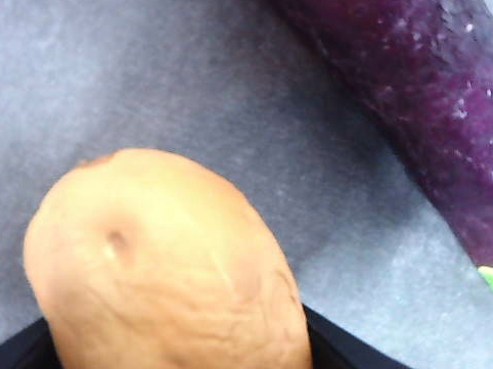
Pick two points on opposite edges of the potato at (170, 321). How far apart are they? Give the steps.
True size ~ 5.3 cm
Edges: (61, 362), (292, 277)
Size in the image = sqrt((292 - 61)**2 + (362 - 277)**2) = 246 px
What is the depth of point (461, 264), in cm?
18.4
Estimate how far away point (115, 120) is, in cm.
14.2
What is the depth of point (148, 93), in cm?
14.4
